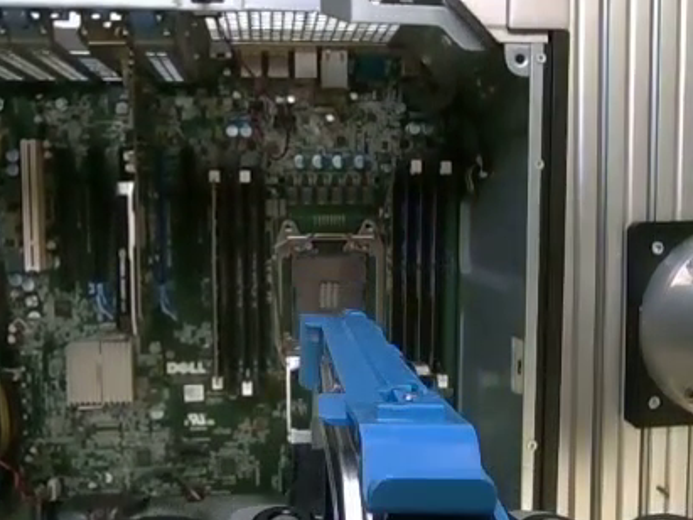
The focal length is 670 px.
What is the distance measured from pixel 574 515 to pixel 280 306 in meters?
0.296

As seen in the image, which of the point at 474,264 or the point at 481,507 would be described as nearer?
the point at 481,507

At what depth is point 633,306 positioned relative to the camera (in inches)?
20.69

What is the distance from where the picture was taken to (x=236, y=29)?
1.194 feet

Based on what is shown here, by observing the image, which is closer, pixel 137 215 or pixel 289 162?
pixel 137 215

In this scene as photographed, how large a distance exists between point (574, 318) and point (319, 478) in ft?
1.425

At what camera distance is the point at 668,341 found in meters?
0.498

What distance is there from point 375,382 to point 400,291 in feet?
1.056

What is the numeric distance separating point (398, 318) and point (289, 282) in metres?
0.082

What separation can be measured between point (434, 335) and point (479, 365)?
4.8cm

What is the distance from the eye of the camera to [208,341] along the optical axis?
18.26 inches

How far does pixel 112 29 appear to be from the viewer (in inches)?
12.73

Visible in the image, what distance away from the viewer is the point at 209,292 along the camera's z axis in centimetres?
46.1

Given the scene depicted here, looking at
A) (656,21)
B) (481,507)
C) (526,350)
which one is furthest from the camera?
(656,21)

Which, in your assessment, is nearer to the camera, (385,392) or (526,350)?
(385,392)

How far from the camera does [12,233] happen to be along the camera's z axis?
440mm

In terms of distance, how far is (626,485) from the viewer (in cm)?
54.0

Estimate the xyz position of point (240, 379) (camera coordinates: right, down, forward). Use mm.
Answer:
(-75, 84, 466)

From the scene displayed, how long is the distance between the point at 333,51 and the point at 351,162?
0.077 m

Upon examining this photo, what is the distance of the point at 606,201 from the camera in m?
0.524

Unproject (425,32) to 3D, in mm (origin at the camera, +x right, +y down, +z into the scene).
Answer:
(41, -119, 355)

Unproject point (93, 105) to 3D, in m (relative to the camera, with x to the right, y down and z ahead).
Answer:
(-0.171, -0.104, 0.445)

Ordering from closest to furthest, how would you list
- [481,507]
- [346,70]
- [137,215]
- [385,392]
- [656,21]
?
[481,507] < [385,392] < [137,215] < [346,70] < [656,21]
